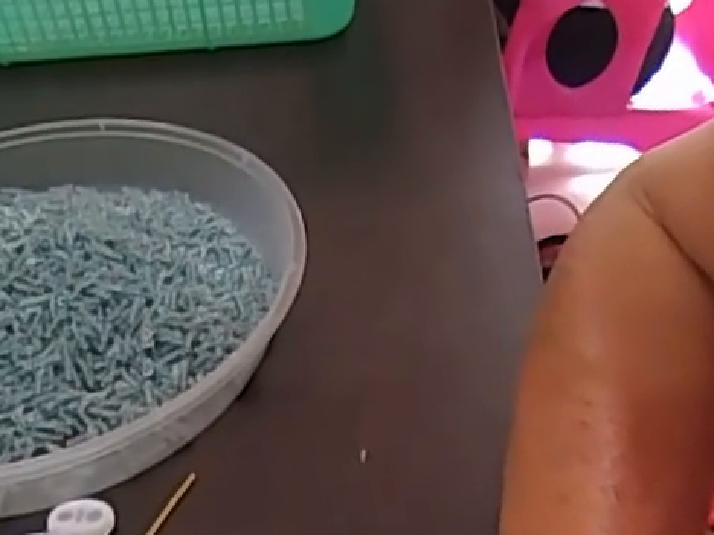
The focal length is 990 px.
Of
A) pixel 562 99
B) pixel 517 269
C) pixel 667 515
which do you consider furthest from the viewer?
pixel 562 99

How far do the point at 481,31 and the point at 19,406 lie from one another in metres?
0.528

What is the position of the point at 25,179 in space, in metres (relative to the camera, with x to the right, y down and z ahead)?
(-0.172, -0.046, 0.502)

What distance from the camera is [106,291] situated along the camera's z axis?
406 mm

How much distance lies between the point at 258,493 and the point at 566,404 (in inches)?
4.52

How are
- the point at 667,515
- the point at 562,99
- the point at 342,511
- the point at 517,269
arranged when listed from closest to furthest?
the point at 667,515, the point at 342,511, the point at 517,269, the point at 562,99

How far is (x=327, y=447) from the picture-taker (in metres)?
0.375

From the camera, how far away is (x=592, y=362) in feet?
1.060

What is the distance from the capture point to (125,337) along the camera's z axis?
0.400 m

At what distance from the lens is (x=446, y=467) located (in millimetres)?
365

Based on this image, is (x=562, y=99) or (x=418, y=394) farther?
(x=562, y=99)

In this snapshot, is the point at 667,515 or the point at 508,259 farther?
the point at 508,259

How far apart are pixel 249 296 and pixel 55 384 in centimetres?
8.9

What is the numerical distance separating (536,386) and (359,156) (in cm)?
46.1

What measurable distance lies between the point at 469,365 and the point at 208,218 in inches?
5.93

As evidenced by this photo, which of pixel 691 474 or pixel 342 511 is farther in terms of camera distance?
pixel 342 511

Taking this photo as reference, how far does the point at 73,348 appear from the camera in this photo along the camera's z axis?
0.393m

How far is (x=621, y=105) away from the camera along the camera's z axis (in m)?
1.221

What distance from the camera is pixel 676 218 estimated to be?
0.346 metres

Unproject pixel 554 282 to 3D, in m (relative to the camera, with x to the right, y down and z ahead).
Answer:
(0.068, 0.004, 0.353)

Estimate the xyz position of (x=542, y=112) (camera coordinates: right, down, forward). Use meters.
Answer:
(0.219, -0.187, 1.187)

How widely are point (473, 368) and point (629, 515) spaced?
130 millimetres

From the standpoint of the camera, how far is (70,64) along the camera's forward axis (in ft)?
2.109
